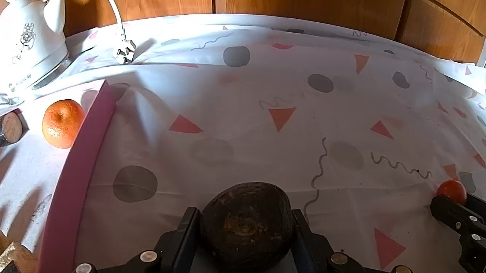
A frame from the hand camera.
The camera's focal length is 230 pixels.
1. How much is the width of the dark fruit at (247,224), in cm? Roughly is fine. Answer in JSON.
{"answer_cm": 4}
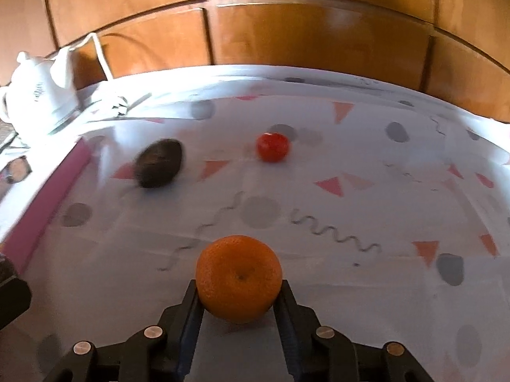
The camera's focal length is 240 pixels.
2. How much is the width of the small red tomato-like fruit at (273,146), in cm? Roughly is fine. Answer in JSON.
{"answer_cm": 3}
